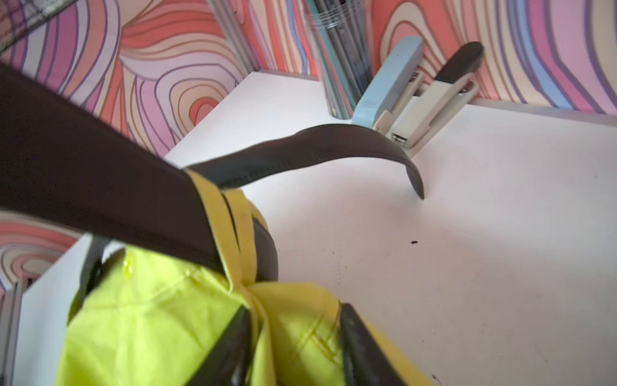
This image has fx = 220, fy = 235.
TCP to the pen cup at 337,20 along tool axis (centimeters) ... 26.4
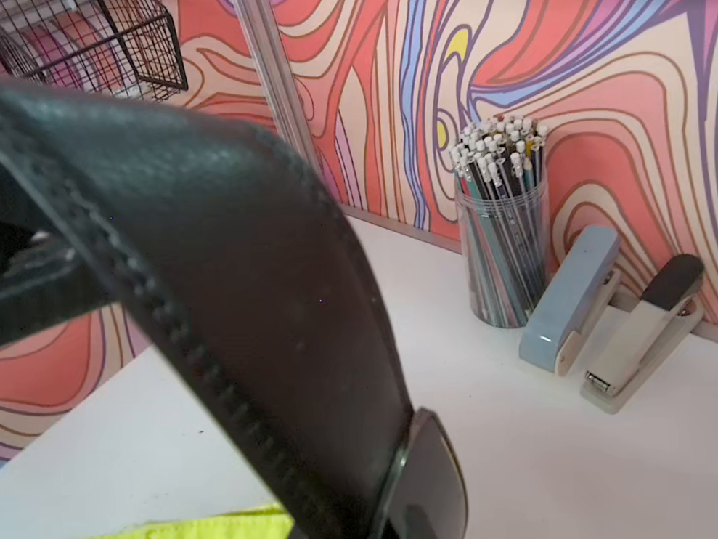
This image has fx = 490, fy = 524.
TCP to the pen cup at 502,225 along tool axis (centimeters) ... 34.8
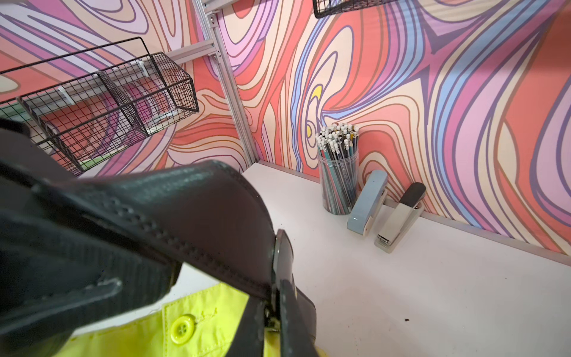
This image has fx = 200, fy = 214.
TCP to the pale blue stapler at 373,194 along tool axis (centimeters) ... 31.7
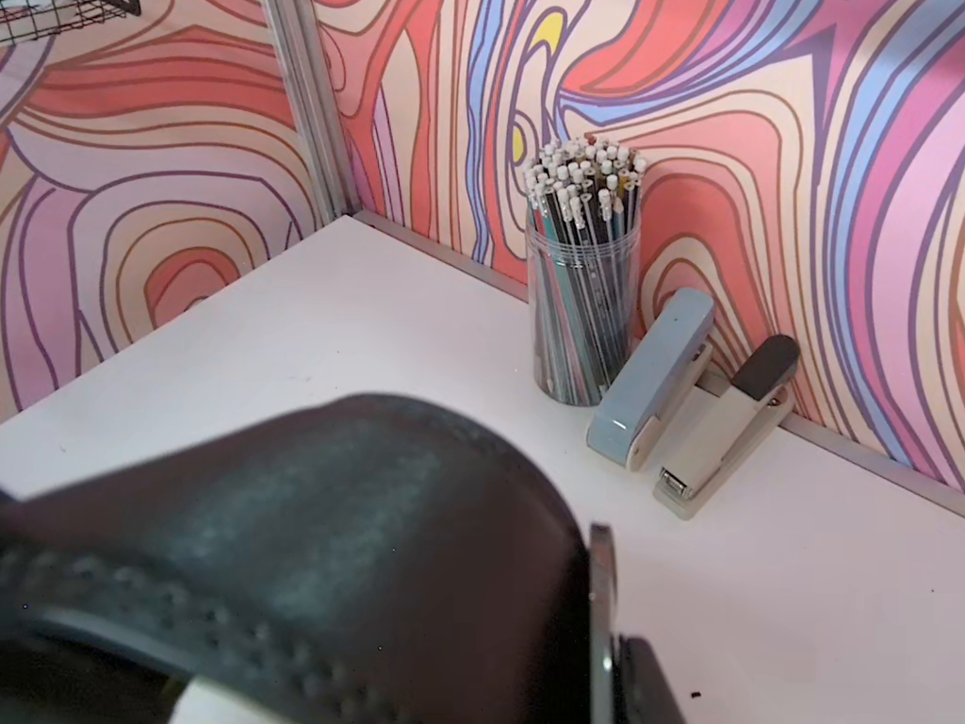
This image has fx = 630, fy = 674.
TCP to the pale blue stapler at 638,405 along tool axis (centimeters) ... 32.6
